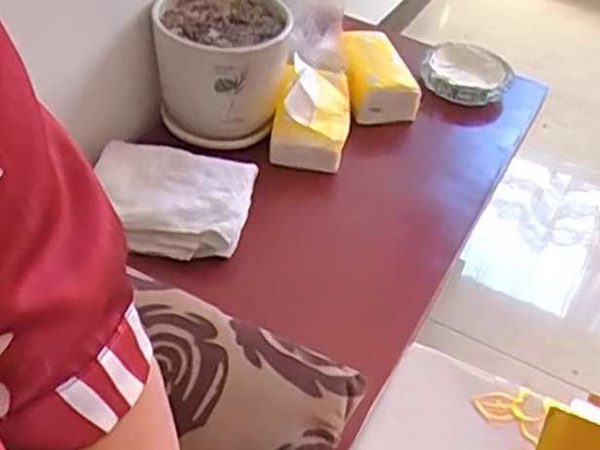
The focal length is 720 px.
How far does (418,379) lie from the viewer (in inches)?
17.78

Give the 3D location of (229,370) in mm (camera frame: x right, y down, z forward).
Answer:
(-59, 121, 597)

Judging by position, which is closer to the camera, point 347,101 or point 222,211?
point 222,211

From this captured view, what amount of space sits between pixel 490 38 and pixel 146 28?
4.180 ft

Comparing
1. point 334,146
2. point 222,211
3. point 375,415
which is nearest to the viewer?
point 375,415

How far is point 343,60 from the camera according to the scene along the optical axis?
41.63 inches

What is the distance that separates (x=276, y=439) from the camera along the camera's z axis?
56.9cm

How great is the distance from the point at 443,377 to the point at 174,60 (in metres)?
0.608

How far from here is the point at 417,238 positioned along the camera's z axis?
900 millimetres

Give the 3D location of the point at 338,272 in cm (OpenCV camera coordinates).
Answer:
(4.9, 6.0, 91.5)

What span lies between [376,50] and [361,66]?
0.112ft

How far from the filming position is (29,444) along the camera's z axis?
0.294 metres

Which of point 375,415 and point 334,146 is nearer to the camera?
point 375,415

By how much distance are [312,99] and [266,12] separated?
5.41 inches

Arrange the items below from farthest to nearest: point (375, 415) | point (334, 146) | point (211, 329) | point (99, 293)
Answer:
point (334, 146), point (211, 329), point (375, 415), point (99, 293)

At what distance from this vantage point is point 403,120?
97.8 cm

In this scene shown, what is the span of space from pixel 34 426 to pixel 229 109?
2.222ft

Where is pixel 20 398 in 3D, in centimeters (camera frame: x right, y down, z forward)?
(-11.0, 6.9, 28.3)

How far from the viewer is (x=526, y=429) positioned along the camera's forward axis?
42.7 centimetres

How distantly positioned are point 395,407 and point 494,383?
0.219 feet

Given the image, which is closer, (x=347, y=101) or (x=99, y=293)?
(x=99, y=293)

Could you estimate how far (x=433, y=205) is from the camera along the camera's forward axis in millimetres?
908

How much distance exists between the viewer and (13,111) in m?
0.252
